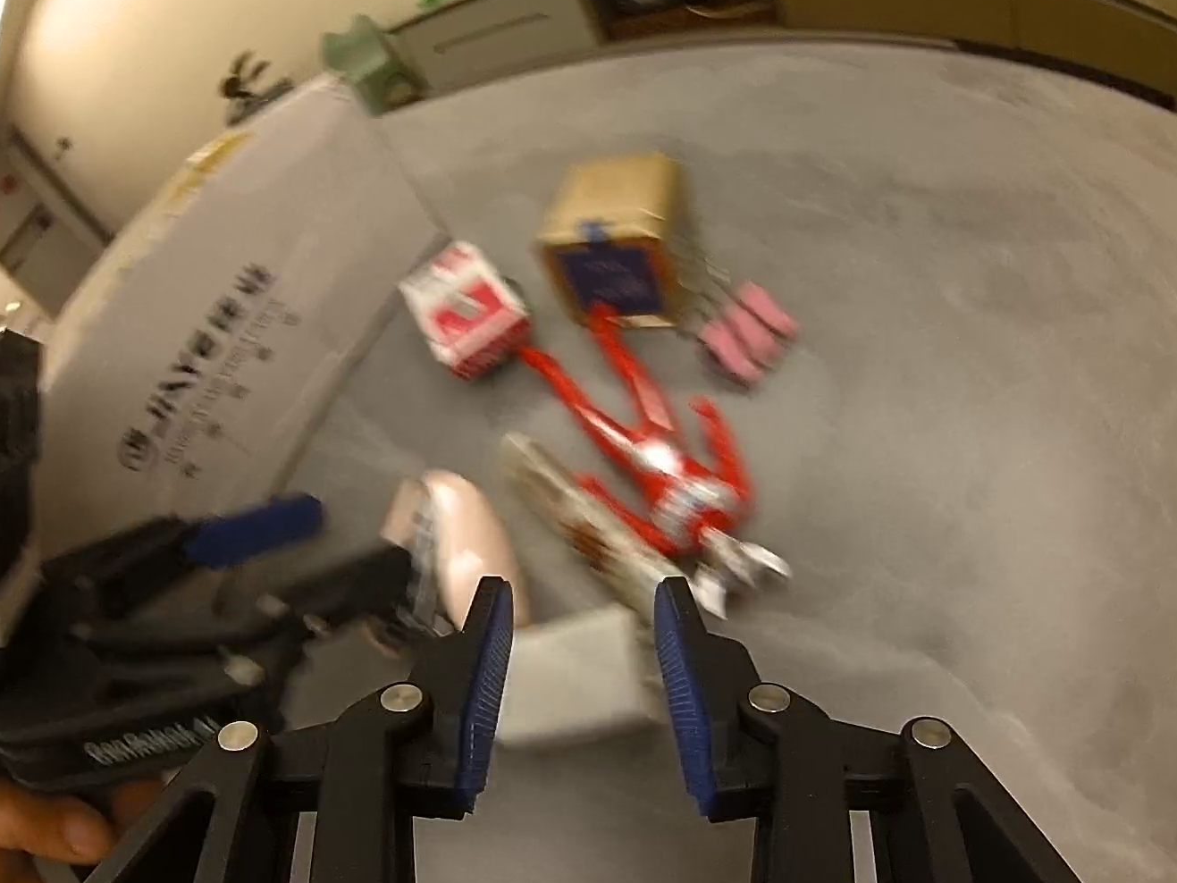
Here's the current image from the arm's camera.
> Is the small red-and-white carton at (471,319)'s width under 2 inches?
yes
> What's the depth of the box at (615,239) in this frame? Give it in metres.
0.175 metres
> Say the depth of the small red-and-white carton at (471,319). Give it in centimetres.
20.8 centimetres
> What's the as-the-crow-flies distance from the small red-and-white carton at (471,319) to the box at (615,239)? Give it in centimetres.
6.6 centimetres
